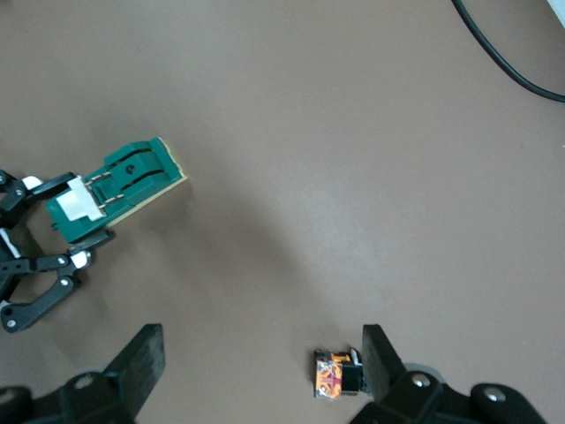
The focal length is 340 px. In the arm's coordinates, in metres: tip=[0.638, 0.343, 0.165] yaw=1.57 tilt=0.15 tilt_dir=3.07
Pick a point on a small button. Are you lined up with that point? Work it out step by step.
Small button: at (335, 374)
Going straight down, the gripper lands at: (270, 278)
Gap right in the picture ≈ 0.059 m
Gap up in the picture ≈ -0.086 m
Picture right, in the arm's axes = (cos(yaw), sin(yaw)) = (cos(1.57), sin(1.57)) = (0.001, 1.000)
Picture up, in the arm's axes = (-sin(yaw), cos(yaw)) = (-1.000, 0.001)
Move = gap right × picture right + gap up × picture up = 0.059 × (0.001, 1.000) + (-0.086) × (-1.000, 0.001) = (0.086, 0.059) m
Target = tip + move = (0.638, 0.343) + (0.086, 0.059) = (0.724, 0.402) m
Length of the move = √(0.086² + 0.059²) = 0.104 m
Lined up (within 0.02 m)? 0.104 ≥ 0.02, so no
